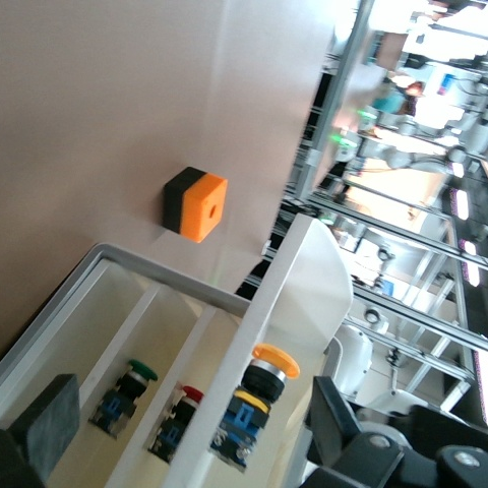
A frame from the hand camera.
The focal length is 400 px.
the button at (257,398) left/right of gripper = right
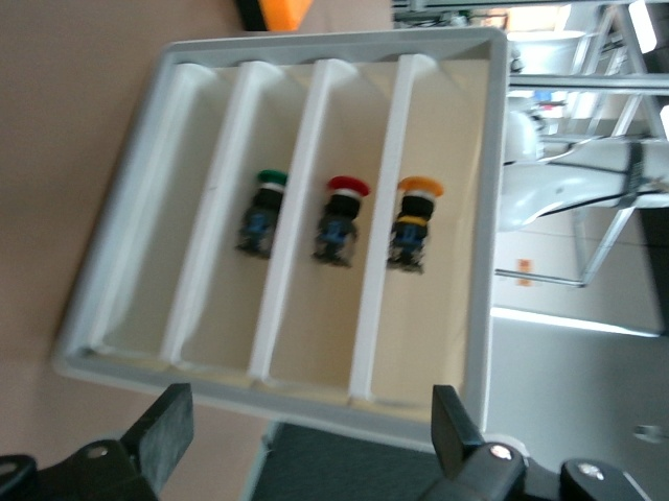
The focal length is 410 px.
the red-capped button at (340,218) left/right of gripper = right
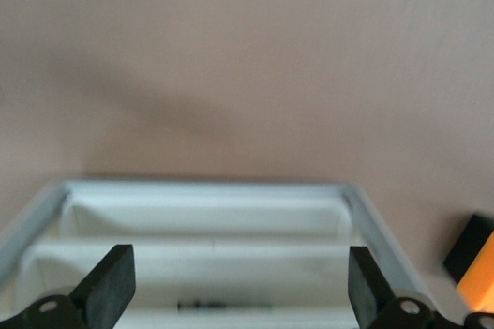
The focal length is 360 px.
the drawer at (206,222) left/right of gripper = left
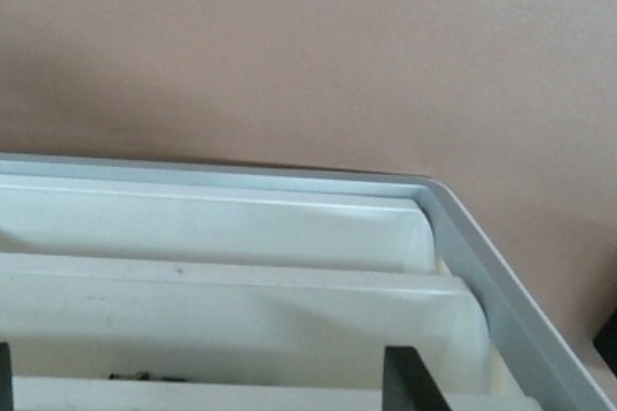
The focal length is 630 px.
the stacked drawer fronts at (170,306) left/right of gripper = left
